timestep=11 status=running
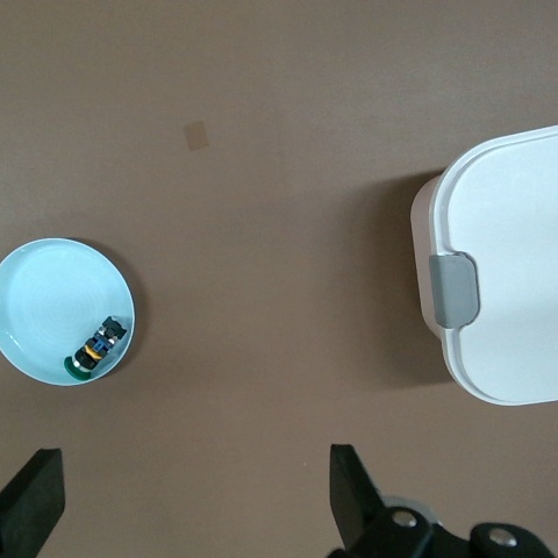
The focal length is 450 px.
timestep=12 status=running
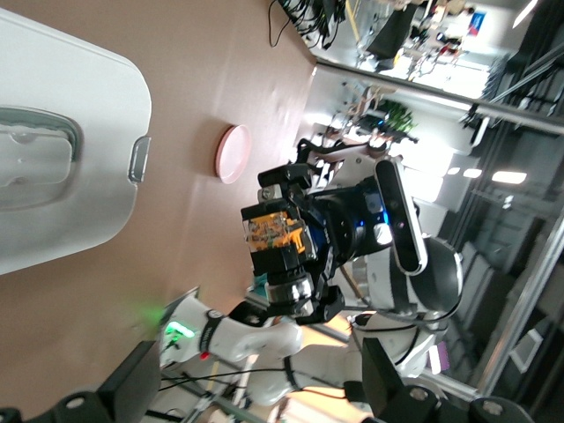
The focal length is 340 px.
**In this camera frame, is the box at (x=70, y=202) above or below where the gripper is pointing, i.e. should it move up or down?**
Up

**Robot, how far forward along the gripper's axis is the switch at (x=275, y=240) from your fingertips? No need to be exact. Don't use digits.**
Ten centimetres

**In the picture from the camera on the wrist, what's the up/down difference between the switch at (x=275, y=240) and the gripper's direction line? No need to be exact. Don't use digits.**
Three centimetres up

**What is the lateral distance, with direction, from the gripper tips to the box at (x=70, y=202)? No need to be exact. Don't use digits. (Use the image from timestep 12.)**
Twenty-four centimetres left

